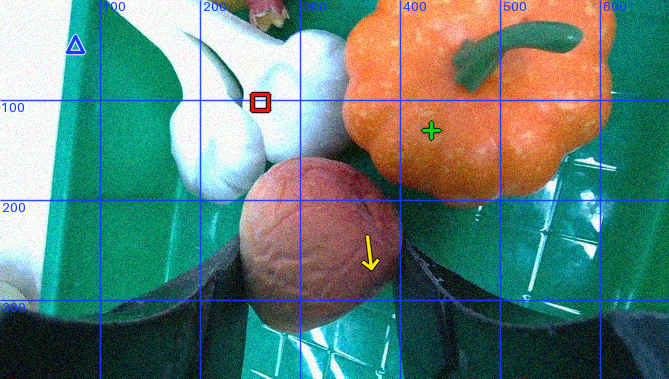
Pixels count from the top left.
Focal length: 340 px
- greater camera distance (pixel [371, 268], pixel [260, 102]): Pixel [260, 102].
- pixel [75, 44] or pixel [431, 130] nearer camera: Pixel [431, 130].
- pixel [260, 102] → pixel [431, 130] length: 8.5 centimetres.
